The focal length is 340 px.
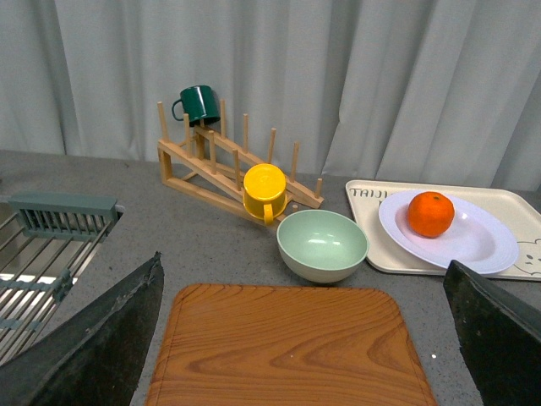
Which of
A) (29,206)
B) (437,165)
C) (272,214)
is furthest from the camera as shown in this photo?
(437,165)

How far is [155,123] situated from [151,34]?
181 mm

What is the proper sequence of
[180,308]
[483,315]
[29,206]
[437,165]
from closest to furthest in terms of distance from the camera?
[483,315], [180,308], [29,206], [437,165]

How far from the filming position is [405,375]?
0.377 metres

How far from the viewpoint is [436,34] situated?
0.600 metres

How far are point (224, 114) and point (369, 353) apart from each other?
0.518m

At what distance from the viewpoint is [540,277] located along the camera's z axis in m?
0.530

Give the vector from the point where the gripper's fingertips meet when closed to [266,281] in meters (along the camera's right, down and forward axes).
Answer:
(-0.015, 0.089, 0.393)

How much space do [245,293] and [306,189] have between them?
28.2 centimetres

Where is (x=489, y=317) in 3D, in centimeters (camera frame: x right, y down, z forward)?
(5.2, 2.6, 8.0)

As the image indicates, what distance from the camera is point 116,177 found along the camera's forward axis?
0.729 m

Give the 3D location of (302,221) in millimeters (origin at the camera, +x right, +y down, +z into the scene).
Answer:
(52, 21, 550)

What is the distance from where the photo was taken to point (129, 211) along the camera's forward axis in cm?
62.8

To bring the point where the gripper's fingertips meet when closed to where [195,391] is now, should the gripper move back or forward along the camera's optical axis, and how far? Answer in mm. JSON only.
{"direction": "forward", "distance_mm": 246}

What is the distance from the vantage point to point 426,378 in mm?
375

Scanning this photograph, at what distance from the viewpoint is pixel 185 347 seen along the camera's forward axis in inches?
15.25

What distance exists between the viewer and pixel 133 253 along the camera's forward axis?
531 mm

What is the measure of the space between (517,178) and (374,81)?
0.435 m

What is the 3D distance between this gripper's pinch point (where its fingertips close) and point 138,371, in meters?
0.052

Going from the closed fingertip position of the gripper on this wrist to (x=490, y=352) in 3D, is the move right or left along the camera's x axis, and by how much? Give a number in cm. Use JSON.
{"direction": "right", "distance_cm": 4.2}

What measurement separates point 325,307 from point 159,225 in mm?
323

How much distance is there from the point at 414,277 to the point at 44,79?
0.819 m

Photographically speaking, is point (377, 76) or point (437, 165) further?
point (437, 165)

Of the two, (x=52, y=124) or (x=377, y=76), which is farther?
(x=52, y=124)

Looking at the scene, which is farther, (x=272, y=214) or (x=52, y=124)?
(x=52, y=124)

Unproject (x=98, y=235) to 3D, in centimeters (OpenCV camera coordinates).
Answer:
(-31.1, 5.0, 60.8)

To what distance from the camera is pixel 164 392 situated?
0.344 metres
